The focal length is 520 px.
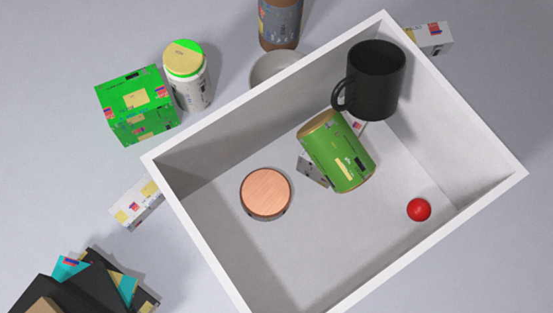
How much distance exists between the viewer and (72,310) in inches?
27.59

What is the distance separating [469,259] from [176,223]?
0.483 m

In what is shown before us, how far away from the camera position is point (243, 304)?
610 mm

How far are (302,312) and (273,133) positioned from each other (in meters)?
0.291

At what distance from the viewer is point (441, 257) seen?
854 millimetres

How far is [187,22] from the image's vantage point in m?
0.991

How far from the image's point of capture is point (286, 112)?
830 millimetres

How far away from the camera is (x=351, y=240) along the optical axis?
33.72 inches

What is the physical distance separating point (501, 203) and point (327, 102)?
1.118ft

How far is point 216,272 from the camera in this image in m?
0.621

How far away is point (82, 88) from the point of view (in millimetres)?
940

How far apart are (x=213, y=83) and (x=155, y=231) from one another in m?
0.284

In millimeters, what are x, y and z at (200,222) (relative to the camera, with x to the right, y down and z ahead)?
(-125, 109, 861)

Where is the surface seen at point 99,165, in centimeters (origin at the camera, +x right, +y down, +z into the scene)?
(-30.2, 1.6, 89.3)

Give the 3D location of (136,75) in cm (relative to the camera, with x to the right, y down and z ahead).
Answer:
(-22.5, -13.1, 84.3)

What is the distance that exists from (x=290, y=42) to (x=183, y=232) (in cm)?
38.2

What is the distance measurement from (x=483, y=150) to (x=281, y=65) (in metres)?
0.399

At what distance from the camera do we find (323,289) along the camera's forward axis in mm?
830
